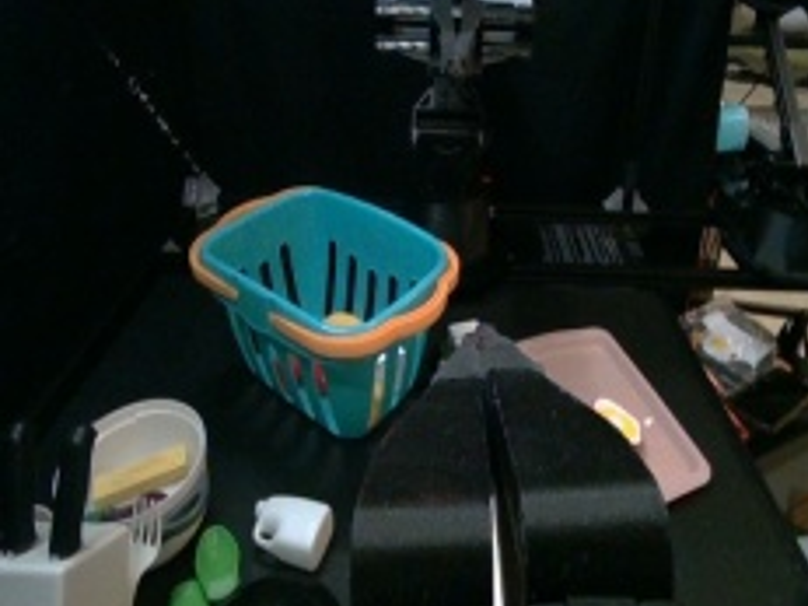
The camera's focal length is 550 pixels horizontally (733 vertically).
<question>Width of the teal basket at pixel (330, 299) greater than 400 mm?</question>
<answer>nope</answer>
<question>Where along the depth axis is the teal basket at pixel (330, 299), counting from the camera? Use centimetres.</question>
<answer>71.0 cm</answer>
